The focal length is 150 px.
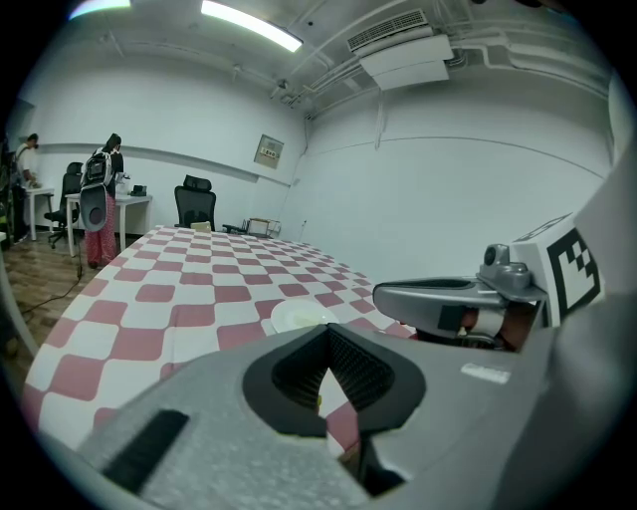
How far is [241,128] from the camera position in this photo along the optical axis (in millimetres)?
1915

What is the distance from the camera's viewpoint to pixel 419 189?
123.7 cm

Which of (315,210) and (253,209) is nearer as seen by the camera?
(315,210)

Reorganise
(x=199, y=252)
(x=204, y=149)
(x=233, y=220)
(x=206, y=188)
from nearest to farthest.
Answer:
(x=199, y=252), (x=206, y=188), (x=204, y=149), (x=233, y=220)

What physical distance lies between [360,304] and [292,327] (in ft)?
0.848

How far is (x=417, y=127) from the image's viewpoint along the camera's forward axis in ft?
3.893

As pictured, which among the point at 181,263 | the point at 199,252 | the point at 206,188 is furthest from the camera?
the point at 206,188

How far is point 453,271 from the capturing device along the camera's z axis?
40.21 inches

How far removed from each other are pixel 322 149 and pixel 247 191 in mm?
1527

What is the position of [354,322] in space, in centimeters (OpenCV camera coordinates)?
(8.5, 17.7, 36.3)

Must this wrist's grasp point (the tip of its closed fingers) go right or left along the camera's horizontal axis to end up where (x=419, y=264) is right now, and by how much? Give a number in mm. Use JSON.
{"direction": "right", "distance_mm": 887}

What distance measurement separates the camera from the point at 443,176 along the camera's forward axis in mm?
1065

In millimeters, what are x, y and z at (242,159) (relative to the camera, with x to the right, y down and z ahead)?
(-1357, -1603, 2150)

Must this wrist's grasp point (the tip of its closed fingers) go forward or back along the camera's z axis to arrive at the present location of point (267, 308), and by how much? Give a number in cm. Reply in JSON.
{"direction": "forward", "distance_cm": 21.2}

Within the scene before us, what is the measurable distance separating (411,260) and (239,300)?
4.674 feet

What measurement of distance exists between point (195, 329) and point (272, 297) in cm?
19.5

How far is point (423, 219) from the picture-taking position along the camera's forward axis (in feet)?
4.001

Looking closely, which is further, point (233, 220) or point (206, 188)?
point (233, 220)

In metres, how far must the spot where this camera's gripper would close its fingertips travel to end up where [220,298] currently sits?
0.304

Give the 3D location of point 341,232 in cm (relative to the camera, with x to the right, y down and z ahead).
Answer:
(25.8, -27.0, 191.0)

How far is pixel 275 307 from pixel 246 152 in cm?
285.9

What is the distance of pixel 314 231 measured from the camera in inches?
90.44

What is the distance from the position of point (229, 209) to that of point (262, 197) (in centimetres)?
64.2

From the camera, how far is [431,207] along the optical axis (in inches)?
45.80

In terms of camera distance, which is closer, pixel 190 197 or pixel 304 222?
pixel 190 197

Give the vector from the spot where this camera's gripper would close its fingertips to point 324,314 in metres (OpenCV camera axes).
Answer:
(0.000, 0.095, 0.242)

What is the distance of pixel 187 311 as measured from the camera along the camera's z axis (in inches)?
8.64
